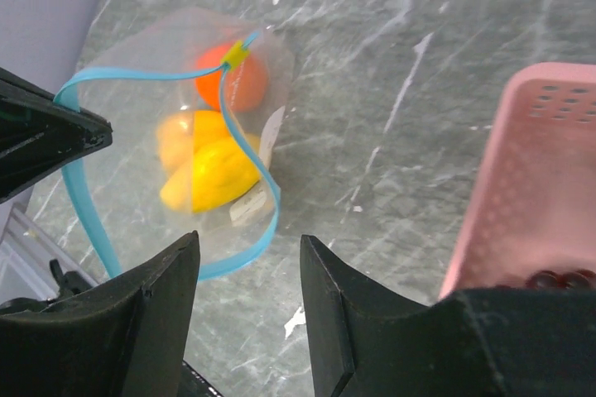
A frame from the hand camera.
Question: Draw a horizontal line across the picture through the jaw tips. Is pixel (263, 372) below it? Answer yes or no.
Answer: Yes.

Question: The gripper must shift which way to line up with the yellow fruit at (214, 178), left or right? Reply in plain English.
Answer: To center on the yellow fruit at (214, 178), the arm must translate left.

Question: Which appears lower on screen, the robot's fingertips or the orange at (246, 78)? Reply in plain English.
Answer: In the picture, the robot's fingertips appear lower than the orange at (246, 78).

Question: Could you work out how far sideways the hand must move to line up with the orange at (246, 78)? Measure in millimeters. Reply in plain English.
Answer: Lining my fingers up with the orange at (246, 78) takes a sideways move of 14 millimeters left.

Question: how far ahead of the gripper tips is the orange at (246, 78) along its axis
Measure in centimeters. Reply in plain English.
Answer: Counting only the direction the gripper points, the orange at (246, 78) is ahead of the jaw tips by 25.1 centimeters.

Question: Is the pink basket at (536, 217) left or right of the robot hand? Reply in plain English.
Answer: To line up with the pink basket at (536, 217), the gripper must shift right.

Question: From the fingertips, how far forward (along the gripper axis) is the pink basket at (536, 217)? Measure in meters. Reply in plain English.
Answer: The along-axis distance from the fingertips to the pink basket at (536, 217) works out to 0.087 meters.

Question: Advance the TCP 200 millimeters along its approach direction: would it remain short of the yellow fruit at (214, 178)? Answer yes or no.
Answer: no

